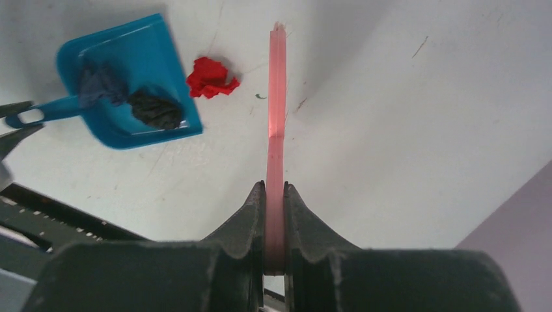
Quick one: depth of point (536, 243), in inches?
14.3 in.
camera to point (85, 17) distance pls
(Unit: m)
Close to 0.273 m.
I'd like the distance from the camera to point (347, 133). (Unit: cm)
33.5 cm or so.
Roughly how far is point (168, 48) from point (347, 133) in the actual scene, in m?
roughly 0.219 m
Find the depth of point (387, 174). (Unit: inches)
Its depth is about 14.2 in.
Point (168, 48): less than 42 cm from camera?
yes
